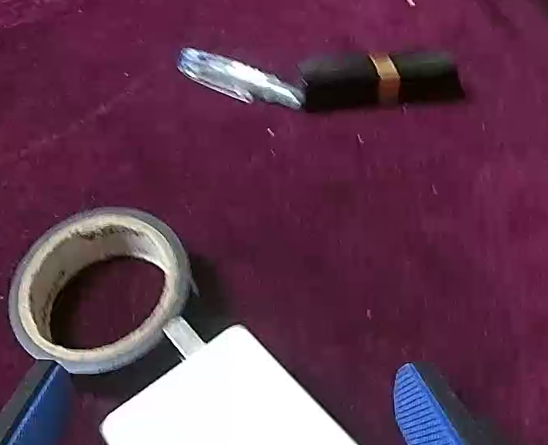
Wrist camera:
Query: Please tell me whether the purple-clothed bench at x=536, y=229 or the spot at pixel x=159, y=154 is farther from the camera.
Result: the spot at pixel x=159, y=154
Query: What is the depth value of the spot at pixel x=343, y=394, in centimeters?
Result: approx. 13.5 cm
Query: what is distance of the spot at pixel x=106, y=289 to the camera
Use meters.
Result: approx. 0.159 m
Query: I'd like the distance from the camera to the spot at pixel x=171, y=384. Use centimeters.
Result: approx. 12.1 cm
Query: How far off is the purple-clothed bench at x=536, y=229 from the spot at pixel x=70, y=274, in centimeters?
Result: approx. 17.2 cm
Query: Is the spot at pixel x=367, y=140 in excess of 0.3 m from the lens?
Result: nope
